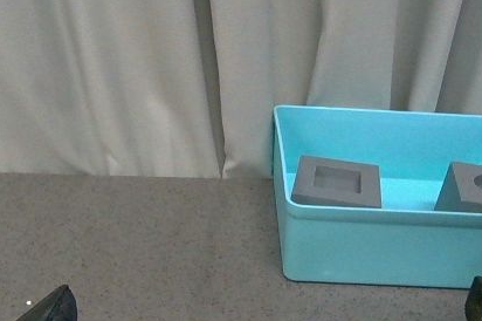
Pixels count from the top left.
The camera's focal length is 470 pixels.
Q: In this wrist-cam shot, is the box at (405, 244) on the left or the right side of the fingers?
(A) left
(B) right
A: (B) right
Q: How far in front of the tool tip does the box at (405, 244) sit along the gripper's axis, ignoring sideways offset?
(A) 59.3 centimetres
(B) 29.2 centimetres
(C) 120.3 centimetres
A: (B) 29.2 centimetres
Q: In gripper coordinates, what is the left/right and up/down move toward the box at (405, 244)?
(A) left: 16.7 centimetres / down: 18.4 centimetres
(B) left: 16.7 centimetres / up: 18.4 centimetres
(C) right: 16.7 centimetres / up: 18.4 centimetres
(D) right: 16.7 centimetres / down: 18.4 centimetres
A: (D) right: 16.7 centimetres / down: 18.4 centimetres
